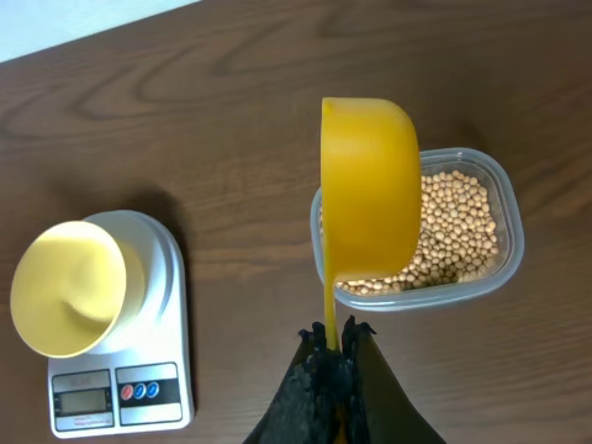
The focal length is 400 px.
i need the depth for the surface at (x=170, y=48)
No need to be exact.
Looks like 50 cm.
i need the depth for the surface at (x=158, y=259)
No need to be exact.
Looks like 40 cm.
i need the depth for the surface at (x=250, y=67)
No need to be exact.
Looks like 47 cm.
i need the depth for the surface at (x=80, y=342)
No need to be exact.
Looks like 38 cm.
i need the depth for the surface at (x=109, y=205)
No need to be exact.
Looks like 48 cm.
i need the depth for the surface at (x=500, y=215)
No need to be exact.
Looks like 30 cm.
